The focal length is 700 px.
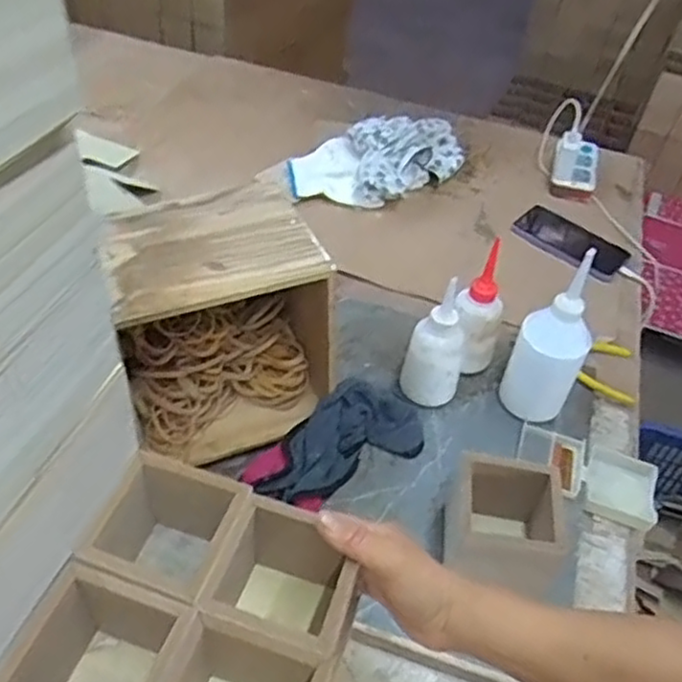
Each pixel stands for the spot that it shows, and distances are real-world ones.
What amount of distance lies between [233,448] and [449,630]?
324mm

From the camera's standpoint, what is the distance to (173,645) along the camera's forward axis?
41.5cm

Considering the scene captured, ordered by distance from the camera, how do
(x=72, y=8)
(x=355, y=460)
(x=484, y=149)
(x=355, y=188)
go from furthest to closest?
(x=72, y=8) → (x=484, y=149) → (x=355, y=188) → (x=355, y=460)

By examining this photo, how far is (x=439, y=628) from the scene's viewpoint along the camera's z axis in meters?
0.46

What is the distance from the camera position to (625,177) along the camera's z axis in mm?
1154

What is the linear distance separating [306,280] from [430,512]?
0.27 metres

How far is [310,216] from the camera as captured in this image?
1041 millimetres

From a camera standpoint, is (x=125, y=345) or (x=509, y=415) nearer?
(x=125, y=345)

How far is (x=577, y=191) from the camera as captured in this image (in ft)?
3.53

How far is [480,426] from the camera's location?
77.2 centimetres

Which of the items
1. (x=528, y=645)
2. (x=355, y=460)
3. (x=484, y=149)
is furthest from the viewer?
(x=484, y=149)

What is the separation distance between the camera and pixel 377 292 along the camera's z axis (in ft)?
2.92

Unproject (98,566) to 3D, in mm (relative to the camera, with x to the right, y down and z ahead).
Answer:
(-153, 142, 442)

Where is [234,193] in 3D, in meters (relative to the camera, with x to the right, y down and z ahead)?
(-0.105, -0.145, 0.689)

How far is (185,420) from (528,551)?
335 millimetres

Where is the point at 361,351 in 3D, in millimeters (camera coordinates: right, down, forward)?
(24, 12, 824)

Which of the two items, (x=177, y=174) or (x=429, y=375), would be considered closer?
(x=429, y=375)

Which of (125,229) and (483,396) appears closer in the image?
(125,229)

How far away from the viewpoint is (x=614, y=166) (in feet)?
3.81

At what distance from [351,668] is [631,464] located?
36.9 cm

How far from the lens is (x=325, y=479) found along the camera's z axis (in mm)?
689

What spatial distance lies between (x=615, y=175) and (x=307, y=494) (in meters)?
0.80

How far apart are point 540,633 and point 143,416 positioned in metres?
0.41
